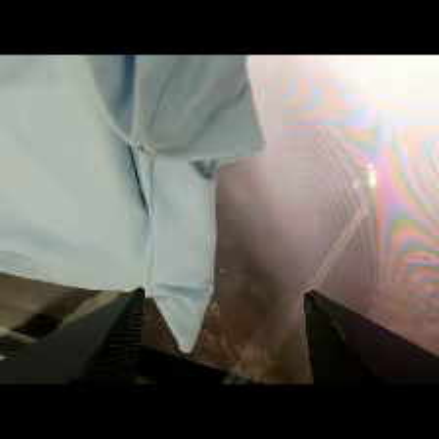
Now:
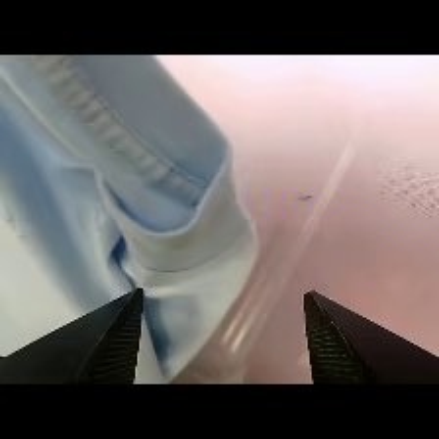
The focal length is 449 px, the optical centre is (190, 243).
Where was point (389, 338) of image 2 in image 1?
on the gripper
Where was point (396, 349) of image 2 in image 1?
on the gripper
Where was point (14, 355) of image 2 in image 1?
on the gripper
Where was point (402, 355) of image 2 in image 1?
on the gripper
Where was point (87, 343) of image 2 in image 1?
on the gripper
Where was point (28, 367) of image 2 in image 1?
on the gripper
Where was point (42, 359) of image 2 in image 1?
on the gripper
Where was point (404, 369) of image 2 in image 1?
on the gripper
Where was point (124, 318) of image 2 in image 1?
on the gripper
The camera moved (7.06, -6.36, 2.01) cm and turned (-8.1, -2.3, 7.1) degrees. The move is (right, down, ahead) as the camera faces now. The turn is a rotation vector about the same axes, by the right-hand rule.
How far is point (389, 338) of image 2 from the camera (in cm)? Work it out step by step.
In image 1: it moves with the camera, so can't triangulate
Depth by eye ≈ 12.9 cm
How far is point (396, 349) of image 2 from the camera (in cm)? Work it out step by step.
In image 1: it moves with the camera, so can't triangulate
Depth by eye ≈ 12.1 cm
